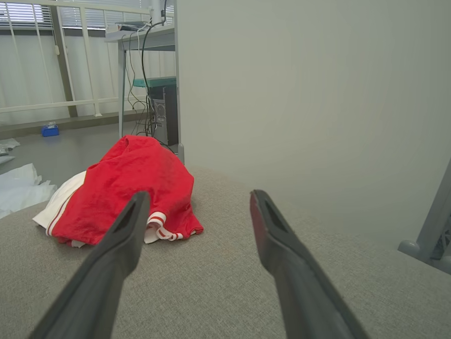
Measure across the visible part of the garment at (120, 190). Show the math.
Physical span: about 22.1 cm
Edges: (51, 198), (192, 183)
Span in the image = sqrt((192 - 51)^2 + (198 - 183)^2) = 142 px
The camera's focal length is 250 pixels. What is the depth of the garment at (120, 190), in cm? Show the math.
Depth = focal length * physical span / span in the image = 250 * 22.1 / 142 = 38.9 cm
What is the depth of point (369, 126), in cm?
54.6
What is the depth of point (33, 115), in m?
2.104
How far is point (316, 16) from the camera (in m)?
0.572
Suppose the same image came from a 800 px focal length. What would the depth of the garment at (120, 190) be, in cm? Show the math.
Depth = focal length * physical span / span in the image = 800 * 22.1 / 142 = 124.5 cm
